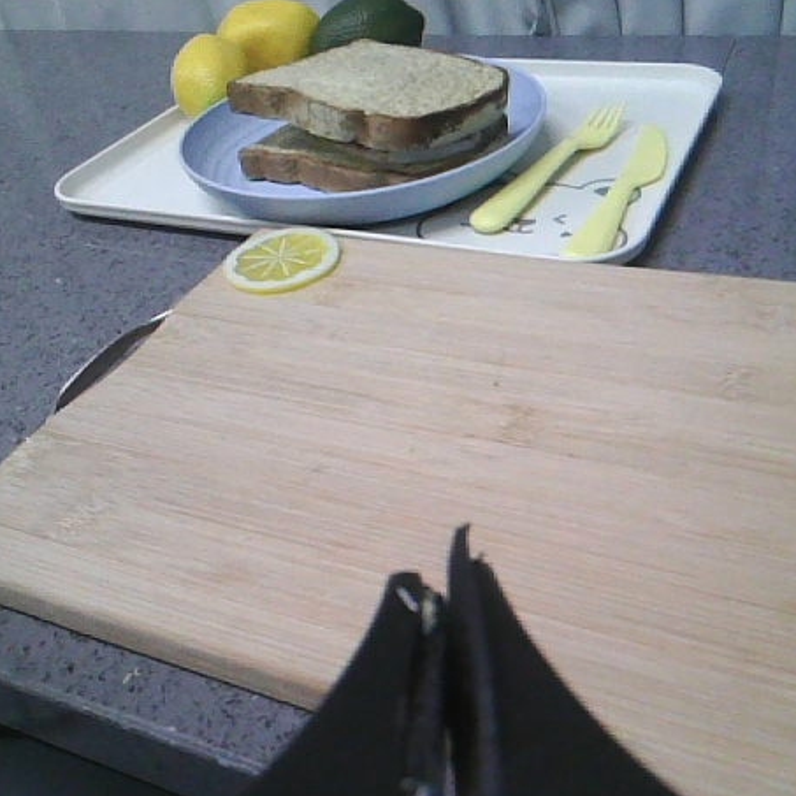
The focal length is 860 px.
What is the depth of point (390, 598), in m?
0.10
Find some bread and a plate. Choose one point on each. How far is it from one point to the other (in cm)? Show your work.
Bread: pixel (387, 97), depth ≈ 47.4 cm
Plate: pixel (211, 144), depth ≈ 55.1 cm
Difference in the image plane ≈ 11.5 cm
Depth difference = 55.1 - 47.4 = 7.7 cm
Straight-line distance = √(difference in the image plane² + depth difference²) = √(11.5² + 7.7²) = 13.8 cm
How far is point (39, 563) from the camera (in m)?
0.30
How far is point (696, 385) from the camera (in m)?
0.33
